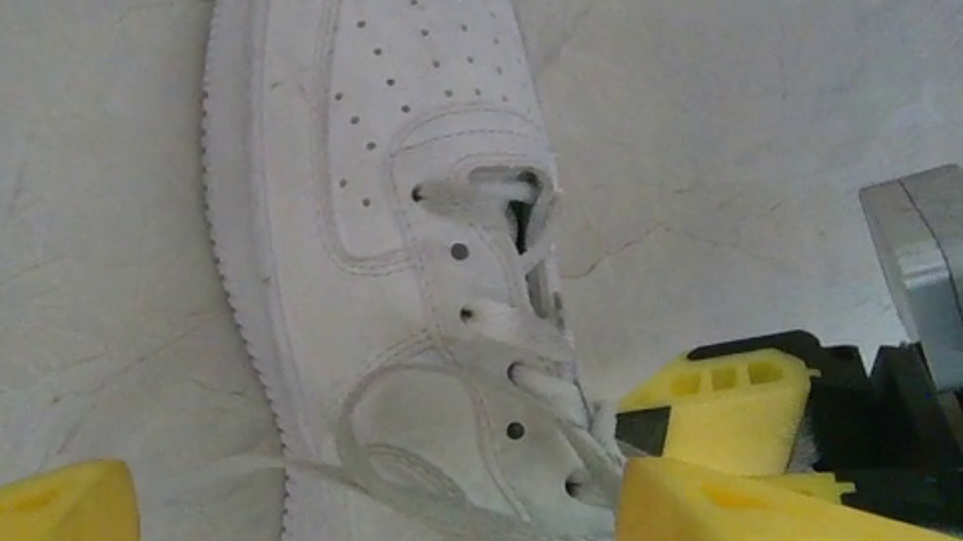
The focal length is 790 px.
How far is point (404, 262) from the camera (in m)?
0.166
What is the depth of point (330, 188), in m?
0.172
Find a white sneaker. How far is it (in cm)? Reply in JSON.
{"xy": [378, 162], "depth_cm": 16.8}
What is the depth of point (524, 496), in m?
0.156
